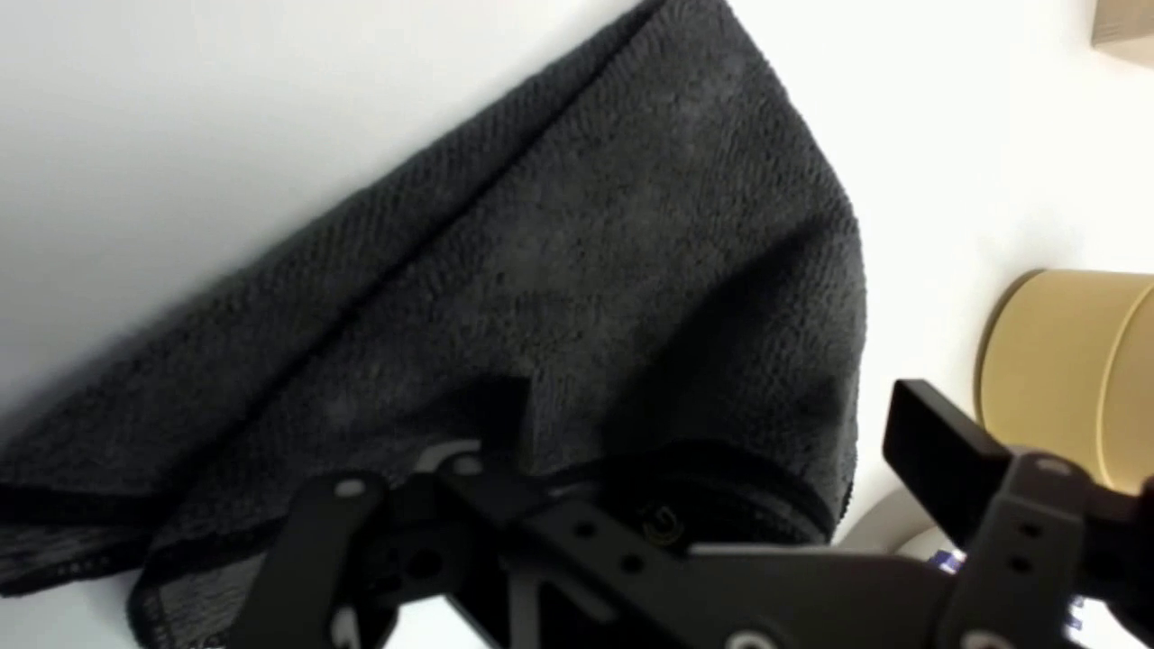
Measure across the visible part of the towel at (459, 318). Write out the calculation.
Actual size: about 19.4 cm
Opposite edges: (58, 387), (860, 250)
Size in pixels = sqrt((860 - 58)^2 + (387 - 250)^2) = 814 px
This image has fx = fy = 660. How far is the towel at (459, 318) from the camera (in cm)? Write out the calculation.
Depth = focal length * actual size / size in pixels = 660 * 19.4 / 814 = 15.7 cm
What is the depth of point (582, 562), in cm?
8.5
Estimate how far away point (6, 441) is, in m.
0.127
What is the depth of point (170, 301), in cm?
13.8
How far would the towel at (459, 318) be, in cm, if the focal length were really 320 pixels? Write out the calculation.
Depth = focal length * actual size / size in pixels = 320 * 19.4 / 814 = 7.6 cm
